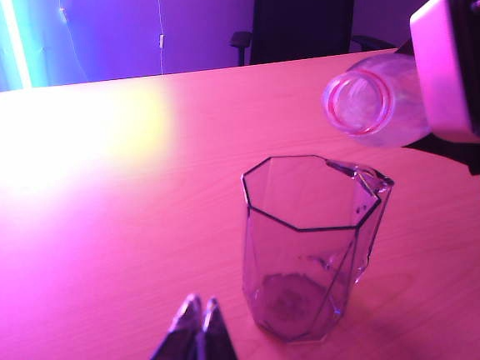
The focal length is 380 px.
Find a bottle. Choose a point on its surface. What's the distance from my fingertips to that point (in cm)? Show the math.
Where the fingertips would meet: pixel (203, 312), depth ≈ 9.5 cm
Bottle: pixel (371, 102), depth ≈ 19.6 cm
Ahead = object depth - fingertip depth = 19.6 - 9.5 = 10.1 cm
Right of the fingertips ≈ 7.7 cm
Down from the fingertips ≈ -6.8 cm
Distance = √(ahead² + right² + down²) = √(10.1² + 7.7² + (-6.8)²) = 14.4 cm
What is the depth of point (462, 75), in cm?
17.8
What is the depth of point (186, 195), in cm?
38.9
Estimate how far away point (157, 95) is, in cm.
63.5
